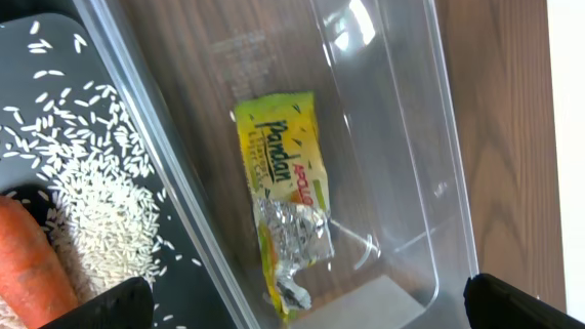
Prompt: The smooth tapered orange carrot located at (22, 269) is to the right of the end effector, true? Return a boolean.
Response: False

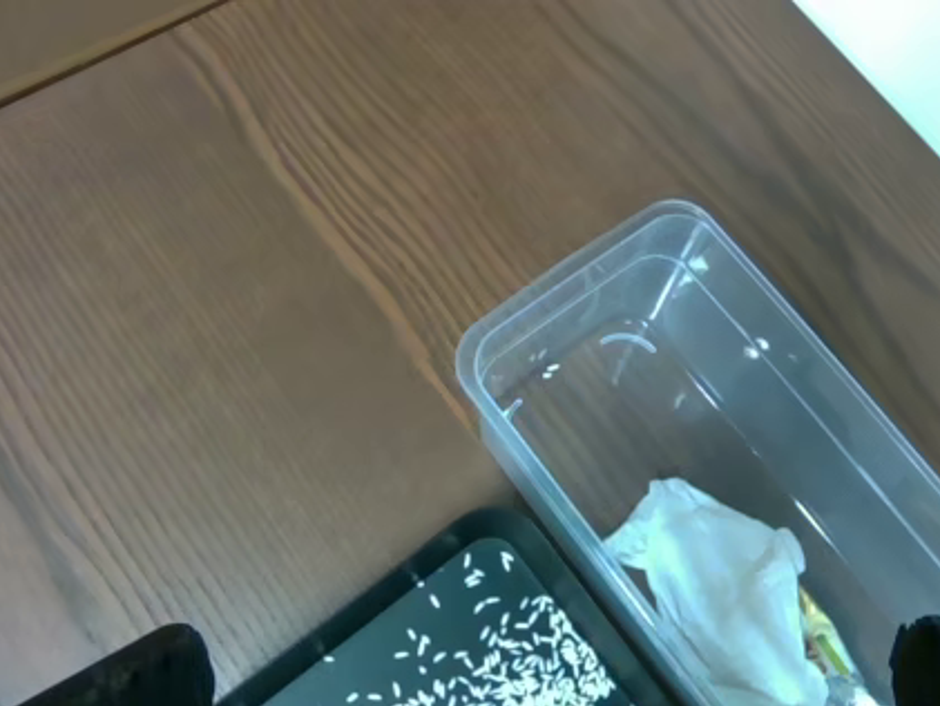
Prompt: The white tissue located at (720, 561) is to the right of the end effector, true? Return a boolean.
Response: True

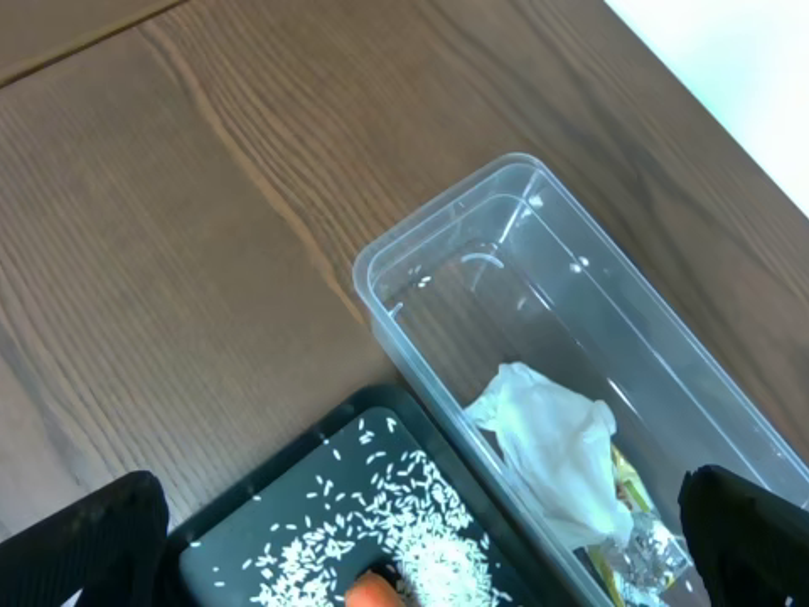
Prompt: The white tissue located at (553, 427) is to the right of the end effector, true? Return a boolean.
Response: True

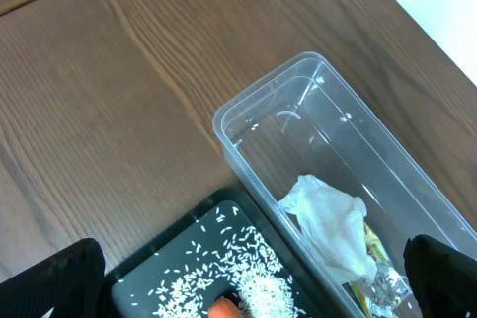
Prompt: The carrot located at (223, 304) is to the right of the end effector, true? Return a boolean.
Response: False

